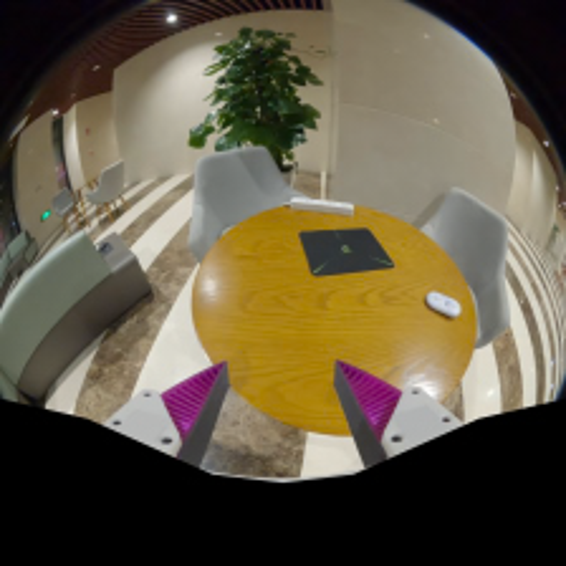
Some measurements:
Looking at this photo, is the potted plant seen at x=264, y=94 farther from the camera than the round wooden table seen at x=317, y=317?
Yes
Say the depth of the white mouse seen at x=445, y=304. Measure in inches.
17.3 in
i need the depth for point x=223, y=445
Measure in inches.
33.4 in
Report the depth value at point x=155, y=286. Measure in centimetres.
157.8 cm
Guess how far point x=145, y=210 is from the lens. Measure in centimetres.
263.6 cm
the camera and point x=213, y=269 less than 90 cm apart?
Yes
